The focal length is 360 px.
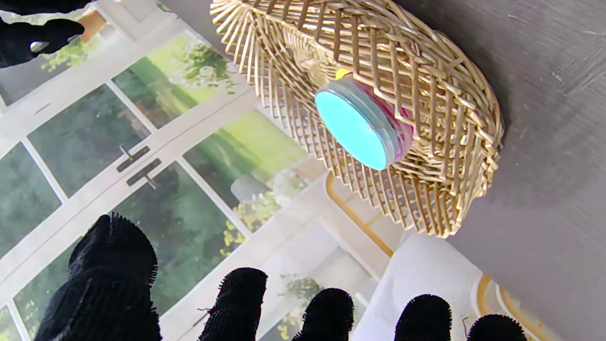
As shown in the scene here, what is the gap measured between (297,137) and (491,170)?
239 mm

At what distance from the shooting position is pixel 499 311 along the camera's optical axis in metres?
0.50

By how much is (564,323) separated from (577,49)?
0.36 m

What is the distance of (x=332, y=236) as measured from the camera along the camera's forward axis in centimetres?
56.9

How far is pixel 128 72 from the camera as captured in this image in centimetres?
78.3

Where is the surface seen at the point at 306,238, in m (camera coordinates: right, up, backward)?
(0.005, -0.111, -0.572)

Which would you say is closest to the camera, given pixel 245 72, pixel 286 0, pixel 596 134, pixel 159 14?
pixel 596 134

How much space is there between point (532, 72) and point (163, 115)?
2.141 ft

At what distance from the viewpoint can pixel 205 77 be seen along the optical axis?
2.471 ft

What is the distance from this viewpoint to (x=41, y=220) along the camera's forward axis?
2.101 ft

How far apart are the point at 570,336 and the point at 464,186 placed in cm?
33.3

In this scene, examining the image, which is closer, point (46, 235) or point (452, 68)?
point (452, 68)

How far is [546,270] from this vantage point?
357mm

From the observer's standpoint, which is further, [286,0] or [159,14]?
[159,14]

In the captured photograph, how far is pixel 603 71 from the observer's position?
7.53 inches

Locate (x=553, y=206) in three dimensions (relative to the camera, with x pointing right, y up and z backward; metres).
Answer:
(0.192, -0.029, -0.287)

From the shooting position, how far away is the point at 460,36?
0.24m

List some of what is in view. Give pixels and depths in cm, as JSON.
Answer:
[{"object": "basket", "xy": [430, 97], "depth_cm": 22.9}, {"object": "turquoise dish", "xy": [353, 128], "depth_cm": 30.8}]
